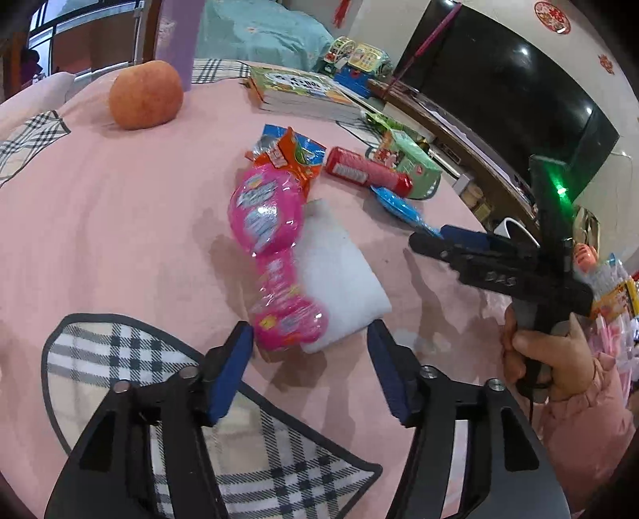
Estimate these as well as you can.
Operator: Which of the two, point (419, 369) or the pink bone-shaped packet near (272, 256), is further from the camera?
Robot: Farther: the pink bone-shaped packet near (272, 256)
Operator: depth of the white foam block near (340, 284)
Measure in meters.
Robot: The white foam block near (340, 284) sits about 0.125 m away.
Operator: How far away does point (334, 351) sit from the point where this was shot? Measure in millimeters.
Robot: 135 mm.
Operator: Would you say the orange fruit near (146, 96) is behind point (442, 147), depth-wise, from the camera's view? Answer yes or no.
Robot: no
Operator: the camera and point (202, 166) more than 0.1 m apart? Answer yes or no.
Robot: yes
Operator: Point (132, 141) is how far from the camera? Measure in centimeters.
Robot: It's about 18.2 cm away.
